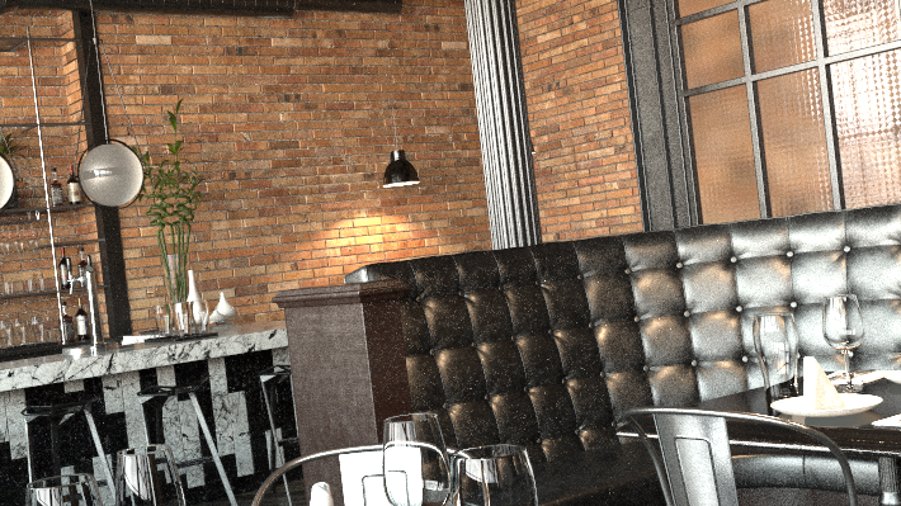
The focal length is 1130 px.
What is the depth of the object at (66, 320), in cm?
783.1
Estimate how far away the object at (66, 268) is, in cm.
785.3
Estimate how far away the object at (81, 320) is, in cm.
791.1
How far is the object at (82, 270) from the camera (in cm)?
792.5
